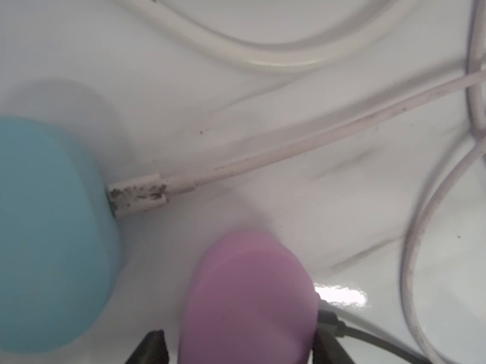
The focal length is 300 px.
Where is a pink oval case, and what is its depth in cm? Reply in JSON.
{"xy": [247, 336], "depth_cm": 8.5}
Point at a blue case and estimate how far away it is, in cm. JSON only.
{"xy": [11, 235], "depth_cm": 7.2}
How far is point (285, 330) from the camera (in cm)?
8.7
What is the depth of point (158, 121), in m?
0.096
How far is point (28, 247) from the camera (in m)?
0.073
